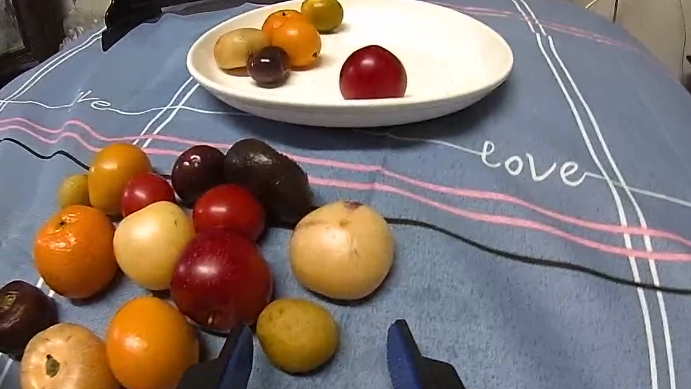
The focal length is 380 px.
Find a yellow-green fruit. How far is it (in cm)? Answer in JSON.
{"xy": [296, 331], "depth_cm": 12.2}
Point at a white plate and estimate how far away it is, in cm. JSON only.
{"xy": [453, 57], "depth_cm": 27.6}
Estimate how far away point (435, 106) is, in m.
0.19
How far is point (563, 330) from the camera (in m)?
0.13
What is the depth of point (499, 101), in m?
0.24
